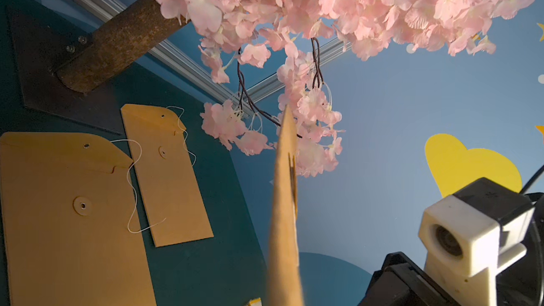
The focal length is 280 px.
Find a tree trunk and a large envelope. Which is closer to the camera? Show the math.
Tree trunk: at (139, 27), depth ≈ 34.9 cm
Large envelope: at (80, 281), depth ≈ 31.4 cm
Depths: 31.4 < 34.9
Closer to the camera: large envelope
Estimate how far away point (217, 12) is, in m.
0.189
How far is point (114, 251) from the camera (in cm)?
36.7
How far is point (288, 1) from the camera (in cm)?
30.8
